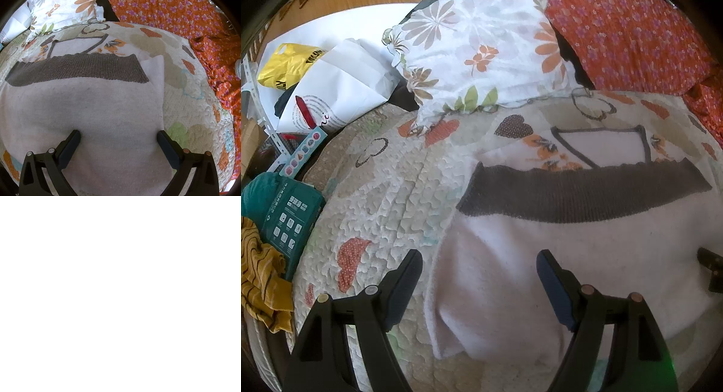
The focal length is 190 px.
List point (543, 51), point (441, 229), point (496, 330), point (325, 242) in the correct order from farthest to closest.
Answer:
point (543, 51), point (325, 242), point (441, 229), point (496, 330)

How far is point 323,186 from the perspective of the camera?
1.222ft

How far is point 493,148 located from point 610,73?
461mm

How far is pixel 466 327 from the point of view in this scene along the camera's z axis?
0.416ft

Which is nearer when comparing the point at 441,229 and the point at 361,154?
the point at 441,229

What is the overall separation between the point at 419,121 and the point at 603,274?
455 mm

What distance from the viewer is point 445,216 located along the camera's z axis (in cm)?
24.4

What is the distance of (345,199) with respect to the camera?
1.049ft

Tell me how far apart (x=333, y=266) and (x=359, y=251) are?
0.069 m

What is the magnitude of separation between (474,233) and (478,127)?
250 mm

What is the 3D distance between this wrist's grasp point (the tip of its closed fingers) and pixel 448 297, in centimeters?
5.5

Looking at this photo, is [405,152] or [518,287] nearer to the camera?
[518,287]

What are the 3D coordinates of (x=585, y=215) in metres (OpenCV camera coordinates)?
(0.103, 0.013, 0.160)

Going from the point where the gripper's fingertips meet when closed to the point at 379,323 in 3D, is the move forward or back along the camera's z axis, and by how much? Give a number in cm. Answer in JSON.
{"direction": "back", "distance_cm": 7.7}

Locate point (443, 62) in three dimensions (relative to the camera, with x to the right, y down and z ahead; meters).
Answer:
(-0.089, -0.338, 0.351)

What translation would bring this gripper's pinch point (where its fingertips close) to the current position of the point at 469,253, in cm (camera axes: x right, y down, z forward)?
(-0.9, 1.3, 4.0)

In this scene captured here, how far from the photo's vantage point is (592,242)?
0.146m

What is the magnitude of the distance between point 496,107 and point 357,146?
43.0 centimetres

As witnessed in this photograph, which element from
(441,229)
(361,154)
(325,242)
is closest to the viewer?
(441,229)

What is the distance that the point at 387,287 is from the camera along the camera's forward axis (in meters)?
0.075

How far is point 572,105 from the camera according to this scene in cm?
32.5

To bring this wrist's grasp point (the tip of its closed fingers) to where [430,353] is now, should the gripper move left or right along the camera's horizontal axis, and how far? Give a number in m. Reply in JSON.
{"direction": "left", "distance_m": 0.047}

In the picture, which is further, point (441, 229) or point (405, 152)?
point (405, 152)

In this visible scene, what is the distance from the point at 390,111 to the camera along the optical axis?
560 millimetres

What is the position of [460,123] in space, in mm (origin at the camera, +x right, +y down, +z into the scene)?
(-41, -170, 378)

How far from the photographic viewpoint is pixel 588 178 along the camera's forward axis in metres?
0.187

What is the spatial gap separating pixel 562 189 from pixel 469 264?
12.5cm
